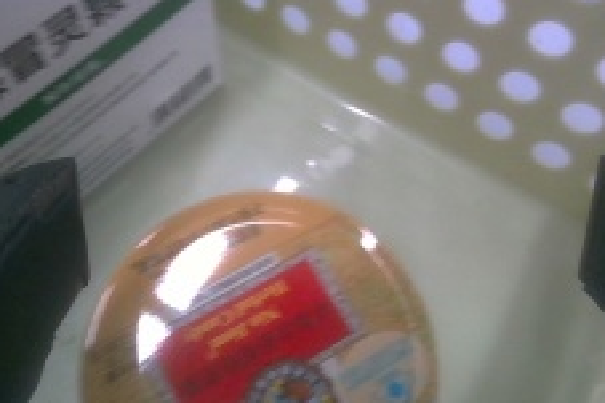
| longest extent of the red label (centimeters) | 3.6 |
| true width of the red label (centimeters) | 1.5 |
